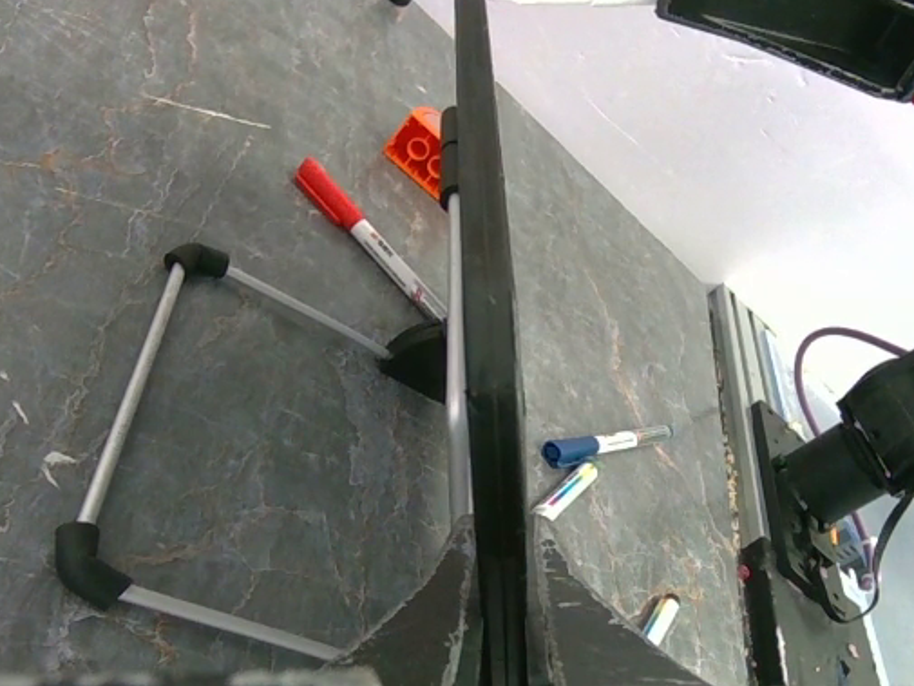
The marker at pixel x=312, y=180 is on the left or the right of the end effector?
left
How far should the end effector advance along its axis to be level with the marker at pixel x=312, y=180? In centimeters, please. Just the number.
26.5
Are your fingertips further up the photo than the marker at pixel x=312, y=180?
no
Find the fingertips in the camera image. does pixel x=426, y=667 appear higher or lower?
lower
